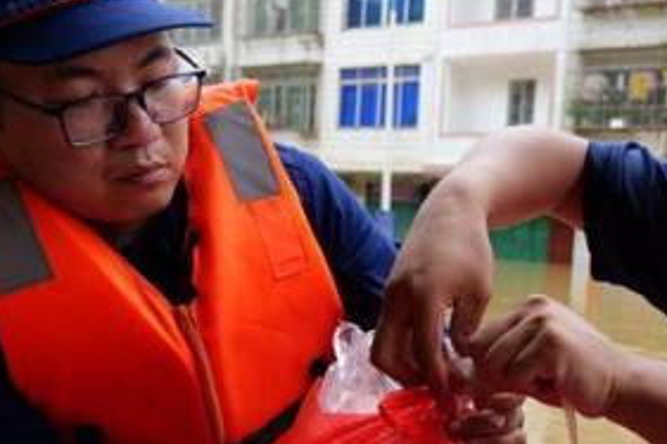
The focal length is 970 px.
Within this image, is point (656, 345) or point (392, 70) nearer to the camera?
point (656, 345)

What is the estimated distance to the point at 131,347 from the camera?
1545mm

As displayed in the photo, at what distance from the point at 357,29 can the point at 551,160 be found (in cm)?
2229

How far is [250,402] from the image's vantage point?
1598mm

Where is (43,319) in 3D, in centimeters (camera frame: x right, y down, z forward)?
(-42, 15, 155)

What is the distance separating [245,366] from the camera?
63.0 inches

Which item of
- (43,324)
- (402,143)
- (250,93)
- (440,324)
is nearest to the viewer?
(440,324)

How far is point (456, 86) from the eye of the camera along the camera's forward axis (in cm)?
2167

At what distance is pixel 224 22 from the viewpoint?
26639mm

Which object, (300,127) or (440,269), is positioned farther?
(300,127)

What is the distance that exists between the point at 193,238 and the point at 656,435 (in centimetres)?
96

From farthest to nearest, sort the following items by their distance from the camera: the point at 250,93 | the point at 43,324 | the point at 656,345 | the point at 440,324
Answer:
the point at 656,345 → the point at 250,93 → the point at 43,324 → the point at 440,324

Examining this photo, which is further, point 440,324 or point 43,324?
point 43,324

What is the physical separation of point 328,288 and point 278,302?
100 millimetres

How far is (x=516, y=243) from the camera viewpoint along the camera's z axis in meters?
20.1

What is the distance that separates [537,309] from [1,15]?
3.17 ft

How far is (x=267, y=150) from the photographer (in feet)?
5.94

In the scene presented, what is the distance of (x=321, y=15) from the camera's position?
2418cm

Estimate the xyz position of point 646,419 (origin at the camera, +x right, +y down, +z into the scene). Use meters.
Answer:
(0.33, 0.21, 0.98)

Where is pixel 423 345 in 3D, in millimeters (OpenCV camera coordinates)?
(111, 153, 1201)

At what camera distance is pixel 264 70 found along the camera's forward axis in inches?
999

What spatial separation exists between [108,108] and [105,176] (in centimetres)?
10

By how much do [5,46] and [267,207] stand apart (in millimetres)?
444
